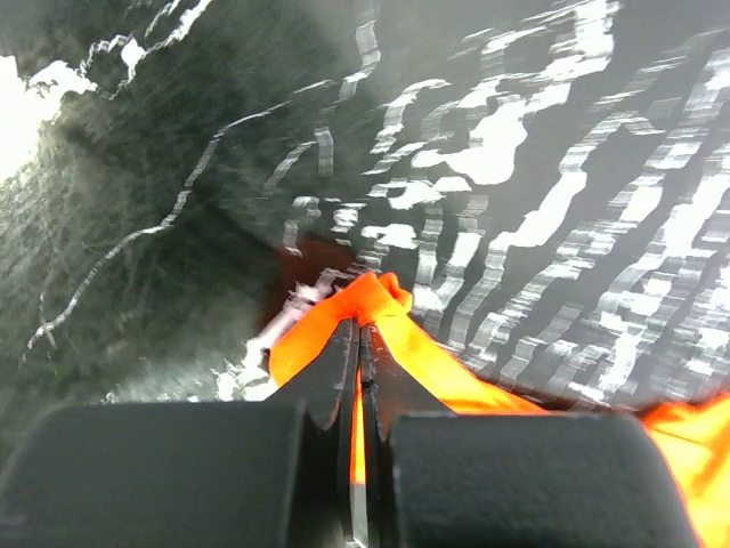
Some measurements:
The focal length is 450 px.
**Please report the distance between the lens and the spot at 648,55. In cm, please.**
About 24.6 centimeters from the camera.

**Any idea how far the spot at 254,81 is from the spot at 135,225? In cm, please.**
About 6.3 centimeters.

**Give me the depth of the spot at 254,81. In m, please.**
The depth is 0.151 meters.

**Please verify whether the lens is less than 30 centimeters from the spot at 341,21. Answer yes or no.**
Yes

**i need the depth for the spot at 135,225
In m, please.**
Roughly 0.144 meters from the viewpoint.

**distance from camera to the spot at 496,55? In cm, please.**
I'd estimate 19.7 centimeters.

